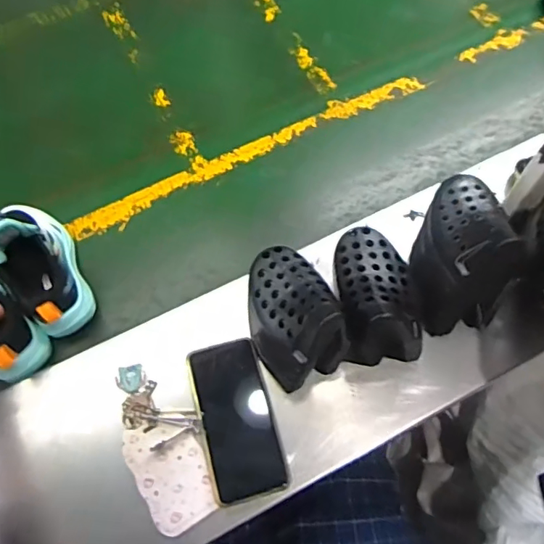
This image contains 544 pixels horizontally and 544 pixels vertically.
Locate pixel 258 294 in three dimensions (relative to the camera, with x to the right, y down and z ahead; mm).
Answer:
(-13, 23, 502)

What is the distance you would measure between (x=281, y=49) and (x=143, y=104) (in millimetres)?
235

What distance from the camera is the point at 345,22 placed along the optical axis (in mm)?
809

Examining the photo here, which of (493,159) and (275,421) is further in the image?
(493,159)

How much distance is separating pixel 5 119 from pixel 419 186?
60.9cm

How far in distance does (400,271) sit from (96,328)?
36.4cm

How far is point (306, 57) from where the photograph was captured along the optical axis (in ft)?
2.532

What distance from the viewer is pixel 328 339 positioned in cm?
45.9

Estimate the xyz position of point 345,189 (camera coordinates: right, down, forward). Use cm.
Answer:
(9.8, -10.9, 66.4)

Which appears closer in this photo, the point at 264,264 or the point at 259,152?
the point at 264,264

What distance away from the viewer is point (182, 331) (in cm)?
58.0

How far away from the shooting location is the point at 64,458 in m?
0.526

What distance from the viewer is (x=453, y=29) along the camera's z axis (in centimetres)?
79.3

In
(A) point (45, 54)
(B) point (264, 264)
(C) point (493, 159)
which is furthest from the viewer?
(A) point (45, 54)

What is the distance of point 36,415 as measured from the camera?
0.539 m

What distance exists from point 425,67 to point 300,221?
32.8 centimetres

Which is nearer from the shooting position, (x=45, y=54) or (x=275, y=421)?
(x=275, y=421)

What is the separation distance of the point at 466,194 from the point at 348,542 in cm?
39.6

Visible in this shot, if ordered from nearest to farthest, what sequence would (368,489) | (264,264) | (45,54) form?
(264,264) < (368,489) < (45,54)

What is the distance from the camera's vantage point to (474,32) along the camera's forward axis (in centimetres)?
78.9

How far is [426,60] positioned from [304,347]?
0.537 metres

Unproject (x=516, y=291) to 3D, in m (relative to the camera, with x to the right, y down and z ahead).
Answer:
(0.267, 0.022, 0.547)

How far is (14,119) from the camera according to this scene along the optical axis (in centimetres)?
74.3
